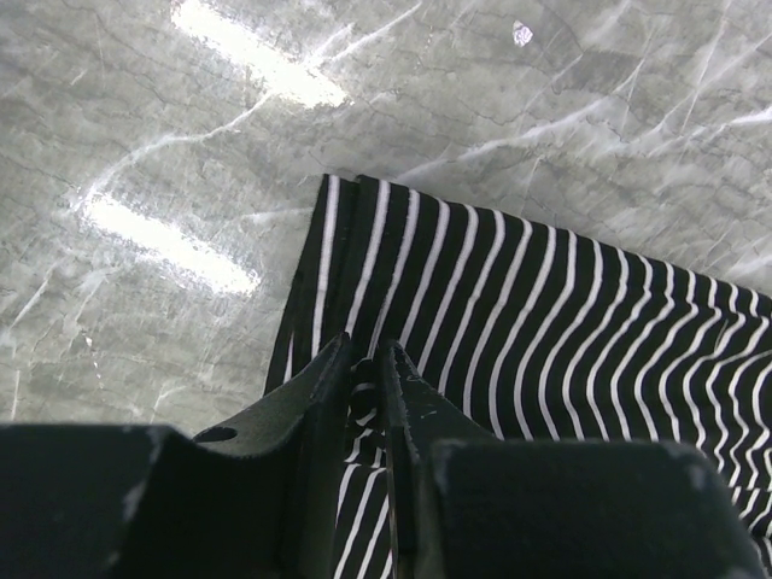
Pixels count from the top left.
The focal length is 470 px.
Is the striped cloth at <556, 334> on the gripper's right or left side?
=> right
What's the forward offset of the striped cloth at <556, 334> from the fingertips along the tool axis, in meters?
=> 0.018
